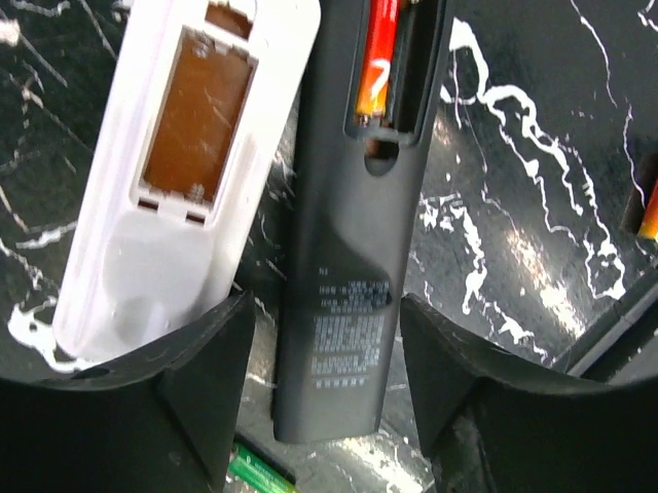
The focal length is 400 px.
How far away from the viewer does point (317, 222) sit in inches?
5.42

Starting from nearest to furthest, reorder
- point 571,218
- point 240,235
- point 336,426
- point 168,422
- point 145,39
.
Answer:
1. point 168,422
2. point 145,39
3. point 240,235
4. point 336,426
5. point 571,218

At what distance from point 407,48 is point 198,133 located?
71mm

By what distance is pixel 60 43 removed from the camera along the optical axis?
115 millimetres

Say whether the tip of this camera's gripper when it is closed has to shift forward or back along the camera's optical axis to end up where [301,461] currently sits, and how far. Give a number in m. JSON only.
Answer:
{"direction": "forward", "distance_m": 0.033}

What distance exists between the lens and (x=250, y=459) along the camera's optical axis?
16.6 centimetres

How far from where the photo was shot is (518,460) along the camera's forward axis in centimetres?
6.2

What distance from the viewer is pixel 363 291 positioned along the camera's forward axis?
0.483 feet

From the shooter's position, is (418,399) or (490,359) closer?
(490,359)

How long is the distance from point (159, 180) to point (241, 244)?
0.031 metres

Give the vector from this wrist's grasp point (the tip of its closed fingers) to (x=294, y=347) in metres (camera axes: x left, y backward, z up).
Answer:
(0.012, -0.001, -0.017)

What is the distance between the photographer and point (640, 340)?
23.8cm

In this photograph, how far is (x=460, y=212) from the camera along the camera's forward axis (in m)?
0.172

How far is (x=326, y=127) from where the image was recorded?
12.7cm

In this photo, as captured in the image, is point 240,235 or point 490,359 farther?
point 240,235

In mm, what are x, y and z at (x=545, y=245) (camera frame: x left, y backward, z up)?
(-104, -192, 2)

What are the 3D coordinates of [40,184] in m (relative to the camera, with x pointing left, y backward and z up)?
(0.090, -0.123, 0.020)

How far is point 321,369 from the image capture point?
15.3 cm

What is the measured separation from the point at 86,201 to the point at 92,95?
34 mm

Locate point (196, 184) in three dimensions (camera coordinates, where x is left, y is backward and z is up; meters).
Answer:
(0.040, -0.120, 0.020)

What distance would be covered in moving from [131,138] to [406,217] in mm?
92

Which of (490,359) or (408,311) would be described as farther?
(408,311)

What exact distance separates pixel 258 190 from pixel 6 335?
0.318ft

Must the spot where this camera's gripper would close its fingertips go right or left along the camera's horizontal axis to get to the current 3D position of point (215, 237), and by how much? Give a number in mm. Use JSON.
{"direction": "left", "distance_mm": 34}

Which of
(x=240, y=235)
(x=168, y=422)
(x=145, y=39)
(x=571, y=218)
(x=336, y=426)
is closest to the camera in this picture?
(x=168, y=422)

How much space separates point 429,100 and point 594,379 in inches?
8.19

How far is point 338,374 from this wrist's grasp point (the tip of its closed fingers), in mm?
30
